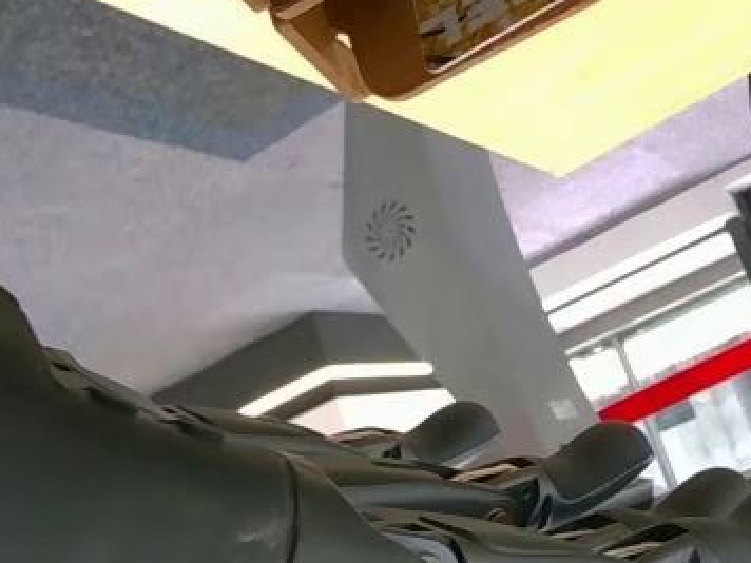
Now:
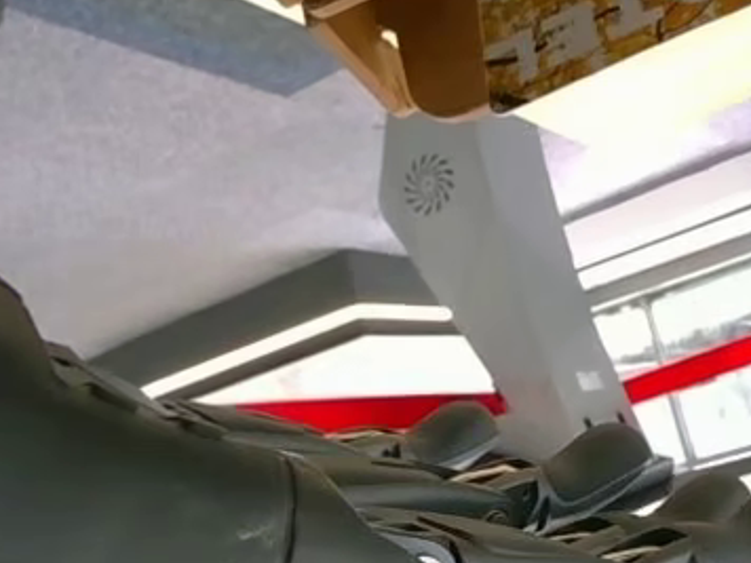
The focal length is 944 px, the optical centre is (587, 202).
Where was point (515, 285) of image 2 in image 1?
[483, 323]
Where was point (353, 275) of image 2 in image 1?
[322, 337]
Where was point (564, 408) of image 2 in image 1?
[541, 438]
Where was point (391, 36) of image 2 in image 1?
[344, 38]
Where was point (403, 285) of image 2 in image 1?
[376, 343]
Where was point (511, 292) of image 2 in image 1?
[479, 329]
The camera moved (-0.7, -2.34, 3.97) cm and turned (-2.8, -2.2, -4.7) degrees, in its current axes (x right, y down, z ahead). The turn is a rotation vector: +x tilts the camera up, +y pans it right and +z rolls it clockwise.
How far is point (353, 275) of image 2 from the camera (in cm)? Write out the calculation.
Same point in image 1: (322, 337)
Lens distortion: small
With the camera's turn undone = (322, 337) rotated by (2.8, 2.2, 4.7) degrees = (354, 269)
Shift in y = 269 - 275 = -6 px, too small to triangulate
Depth by eye: about 347.5 cm
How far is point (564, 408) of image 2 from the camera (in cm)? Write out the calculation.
Same point in image 1: (541, 438)
Lens distortion: small
With the camera's turn undone = (541, 438) rotated by (2.8, 2.2, 4.7) degrees = (560, 386)
Shift in y = 386 - 408 = -22 px
Pixels from centre = 386 - 202 = 184 px
Depth = (focal length * move down - pixels from centre * move ahead) / shift = (944 * (-2.34) - 184 * 3.97) / (-22) = (-2208.96 - 730.48) / (-22) = -2939.44 / (-22) = 133.6 cm
